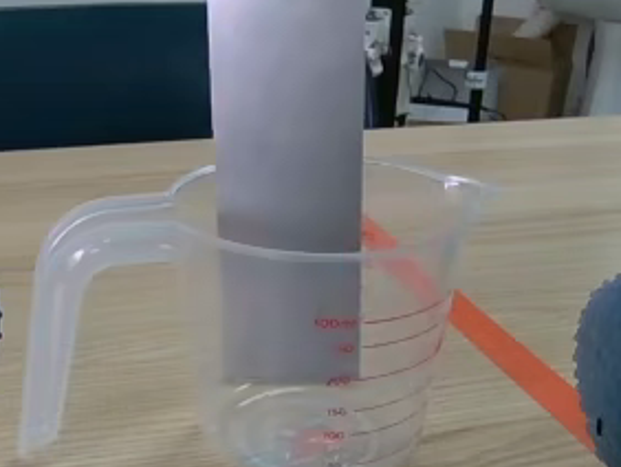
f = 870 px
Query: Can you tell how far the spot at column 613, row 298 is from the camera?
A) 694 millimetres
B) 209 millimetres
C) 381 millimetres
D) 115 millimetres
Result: D
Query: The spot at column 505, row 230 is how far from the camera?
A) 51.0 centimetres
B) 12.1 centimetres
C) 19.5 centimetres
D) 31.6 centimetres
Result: A
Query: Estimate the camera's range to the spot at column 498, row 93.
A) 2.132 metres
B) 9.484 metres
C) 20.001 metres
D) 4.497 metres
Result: A
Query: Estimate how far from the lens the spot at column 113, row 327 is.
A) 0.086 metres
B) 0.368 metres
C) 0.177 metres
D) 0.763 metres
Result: B
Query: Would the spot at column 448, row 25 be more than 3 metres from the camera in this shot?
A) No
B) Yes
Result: A
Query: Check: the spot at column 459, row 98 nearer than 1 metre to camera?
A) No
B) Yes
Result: A
